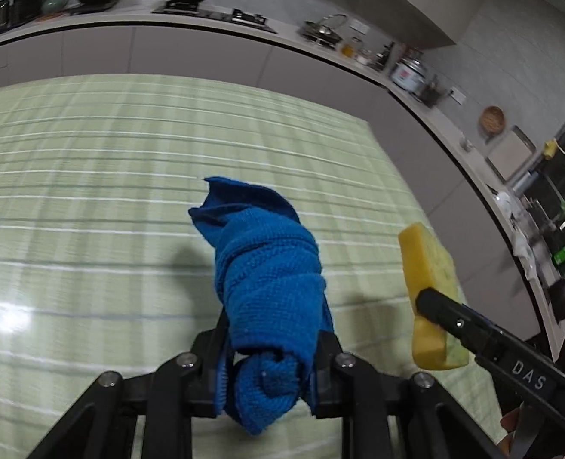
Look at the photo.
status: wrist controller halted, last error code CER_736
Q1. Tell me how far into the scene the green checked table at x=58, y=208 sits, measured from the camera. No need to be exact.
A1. The depth is 0.16 m.

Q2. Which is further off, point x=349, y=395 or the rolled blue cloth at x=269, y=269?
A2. the rolled blue cloth at x=269, y=269

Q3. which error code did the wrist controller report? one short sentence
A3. The wrist controller reported error code CER_736.

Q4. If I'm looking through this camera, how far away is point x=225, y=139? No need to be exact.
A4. Somewhere near 0.29 m.

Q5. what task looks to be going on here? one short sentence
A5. A gripper is handling a rolled cloth over a table while a second tool holds a sponge, probably for cleaning.

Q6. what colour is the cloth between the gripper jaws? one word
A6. Blue

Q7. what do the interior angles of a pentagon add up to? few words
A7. 540 degrees

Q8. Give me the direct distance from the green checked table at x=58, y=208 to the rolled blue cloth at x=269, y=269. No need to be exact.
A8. They're about 0.20 m apart.

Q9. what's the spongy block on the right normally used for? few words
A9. scrubbing and wiping surfaces

